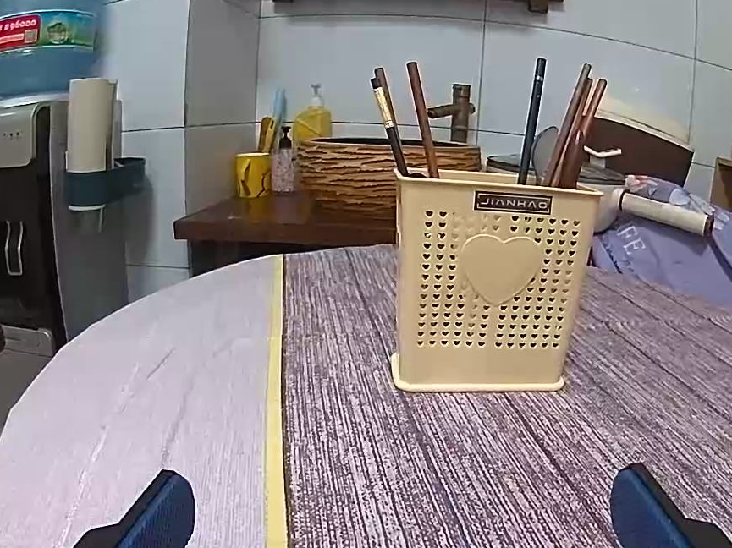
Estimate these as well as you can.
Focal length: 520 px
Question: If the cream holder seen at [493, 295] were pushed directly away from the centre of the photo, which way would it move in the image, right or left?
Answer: Right.

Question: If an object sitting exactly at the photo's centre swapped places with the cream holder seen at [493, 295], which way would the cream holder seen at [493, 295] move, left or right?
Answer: Left.

